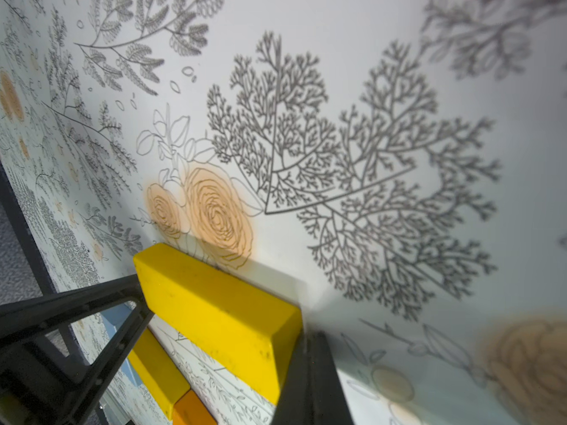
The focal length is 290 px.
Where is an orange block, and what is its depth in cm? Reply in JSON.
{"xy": [193, 422], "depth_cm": 17.8}
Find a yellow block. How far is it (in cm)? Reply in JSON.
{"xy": [239, 321], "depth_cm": 9.3}
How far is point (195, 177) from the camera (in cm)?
10.9
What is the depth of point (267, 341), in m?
0.087
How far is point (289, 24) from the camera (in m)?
0.066
